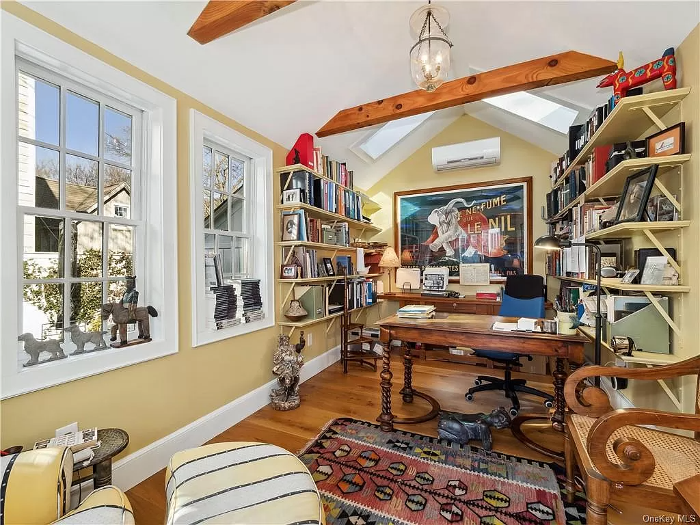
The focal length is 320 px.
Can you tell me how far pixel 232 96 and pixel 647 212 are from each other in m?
2.72

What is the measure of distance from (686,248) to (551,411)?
1437 mm

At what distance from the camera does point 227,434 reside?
7.29ft

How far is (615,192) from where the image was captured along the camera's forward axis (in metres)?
2.27

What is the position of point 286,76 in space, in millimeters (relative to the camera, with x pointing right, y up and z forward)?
(-477, 1384, 2354)

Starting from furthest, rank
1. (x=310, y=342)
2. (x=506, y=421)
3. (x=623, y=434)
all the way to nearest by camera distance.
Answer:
1. (x=310, y=342)
2. (x=506, y=421)
3. (x=623, y=434)

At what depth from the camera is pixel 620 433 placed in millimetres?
1340

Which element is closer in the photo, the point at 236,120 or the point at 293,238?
the point at 236,120

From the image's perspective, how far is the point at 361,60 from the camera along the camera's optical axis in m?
2.50

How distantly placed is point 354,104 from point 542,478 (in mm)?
3112

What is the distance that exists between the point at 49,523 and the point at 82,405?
25.5 inches

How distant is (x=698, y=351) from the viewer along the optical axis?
1569 millimetres

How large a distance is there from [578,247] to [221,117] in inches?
117

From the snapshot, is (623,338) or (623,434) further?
(623,338)

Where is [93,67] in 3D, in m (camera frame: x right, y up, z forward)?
(-1.26, 0.96, 1.56)

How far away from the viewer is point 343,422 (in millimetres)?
2312

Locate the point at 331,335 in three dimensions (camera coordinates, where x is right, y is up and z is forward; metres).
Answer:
(-0.22, -0.85, 3.71)

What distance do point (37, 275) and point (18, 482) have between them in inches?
34.9

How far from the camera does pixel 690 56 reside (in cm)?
162

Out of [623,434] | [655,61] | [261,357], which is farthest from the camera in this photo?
[261,357]

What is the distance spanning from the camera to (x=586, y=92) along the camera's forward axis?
2.42 metres

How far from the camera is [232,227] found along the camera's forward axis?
8.46ft
